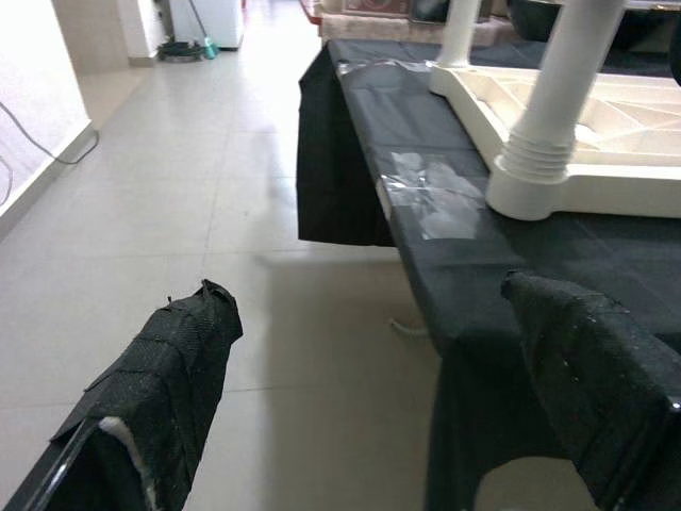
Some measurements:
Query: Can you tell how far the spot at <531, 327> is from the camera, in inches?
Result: 4 in
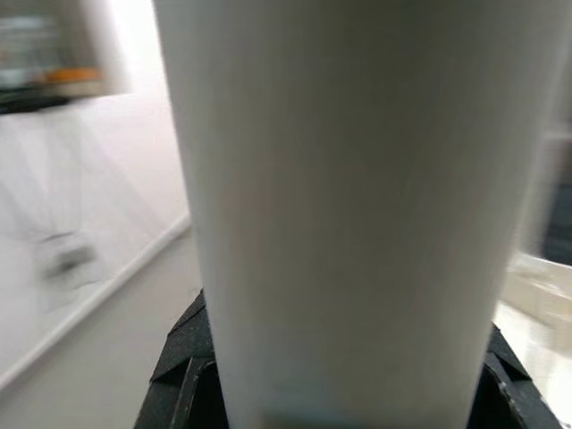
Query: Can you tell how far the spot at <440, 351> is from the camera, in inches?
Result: 2 in
